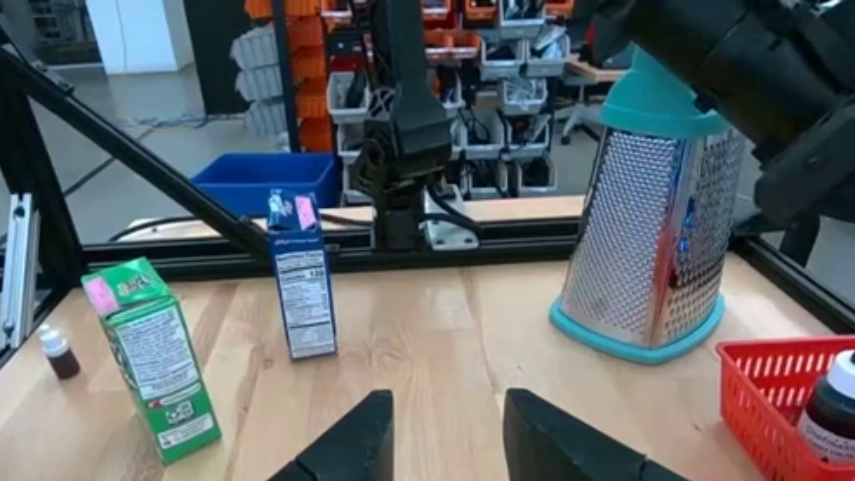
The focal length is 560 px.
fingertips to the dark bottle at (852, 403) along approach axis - 16cm.
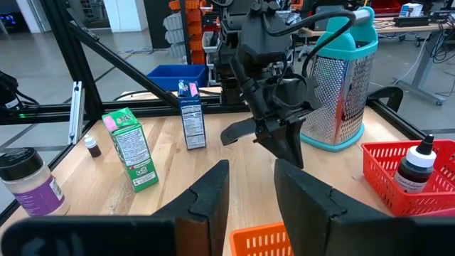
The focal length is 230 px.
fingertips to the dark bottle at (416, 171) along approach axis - 16cm.
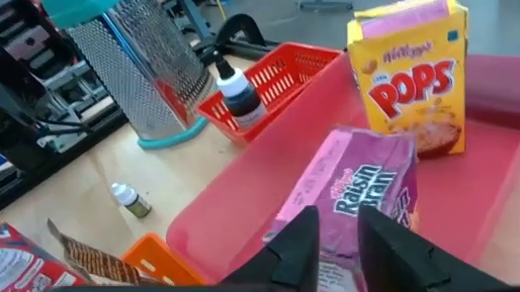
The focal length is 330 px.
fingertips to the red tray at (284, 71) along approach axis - 36cm.
